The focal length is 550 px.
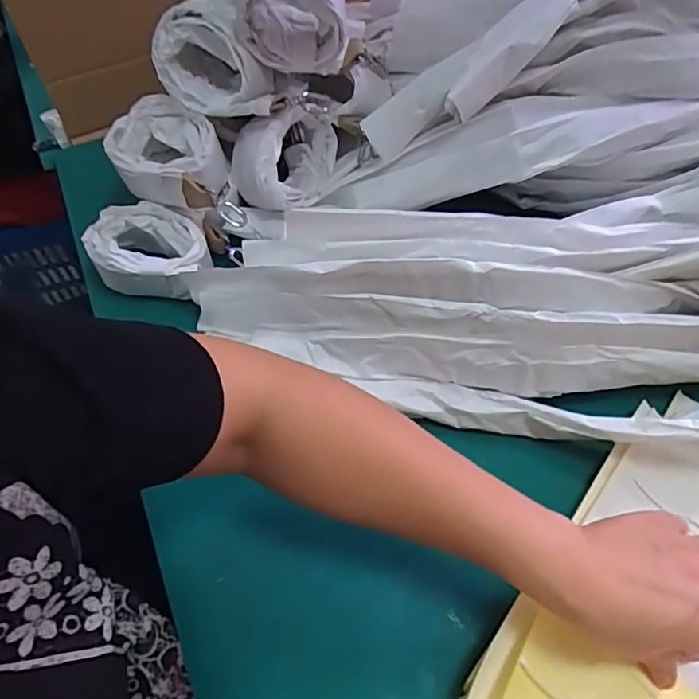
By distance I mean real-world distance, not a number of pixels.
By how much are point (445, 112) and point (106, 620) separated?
1.454 ft

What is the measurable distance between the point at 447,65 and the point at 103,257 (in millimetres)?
346

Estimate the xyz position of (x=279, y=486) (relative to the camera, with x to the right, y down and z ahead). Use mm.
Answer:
(-41, 79, 330)

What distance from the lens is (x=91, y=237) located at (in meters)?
0.493

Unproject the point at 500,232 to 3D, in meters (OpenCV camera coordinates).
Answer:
(0.121, -0.094, 0.432)

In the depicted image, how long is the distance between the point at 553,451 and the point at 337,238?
0.797 ft

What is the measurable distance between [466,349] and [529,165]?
17.5 centimetres

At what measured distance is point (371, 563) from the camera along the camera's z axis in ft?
1.327

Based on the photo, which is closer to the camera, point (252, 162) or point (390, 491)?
point (390, 491)

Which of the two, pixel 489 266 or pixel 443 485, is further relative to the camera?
pixel 489 266

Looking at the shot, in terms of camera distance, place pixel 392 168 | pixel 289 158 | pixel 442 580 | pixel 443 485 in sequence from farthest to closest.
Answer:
pixel 289 158 → pixel 392 168 → pixel 442 580 → pixel 443 485

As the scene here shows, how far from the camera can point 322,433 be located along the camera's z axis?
310mm

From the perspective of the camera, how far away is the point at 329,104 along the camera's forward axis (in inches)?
20.26

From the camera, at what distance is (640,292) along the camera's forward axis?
1.372 feet

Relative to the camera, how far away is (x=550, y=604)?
1.041 ft

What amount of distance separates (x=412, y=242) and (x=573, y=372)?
0.534ft

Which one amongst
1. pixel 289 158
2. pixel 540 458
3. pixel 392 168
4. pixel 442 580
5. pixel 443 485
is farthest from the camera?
pixel 289 158

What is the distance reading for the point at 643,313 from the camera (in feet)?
1.356

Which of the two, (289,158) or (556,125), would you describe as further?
(289,158)

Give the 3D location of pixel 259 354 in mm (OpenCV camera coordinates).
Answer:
(-52, 3, 324)

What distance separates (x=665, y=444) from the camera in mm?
441

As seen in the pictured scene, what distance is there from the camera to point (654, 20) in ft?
1.542

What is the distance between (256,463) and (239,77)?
1.243ft
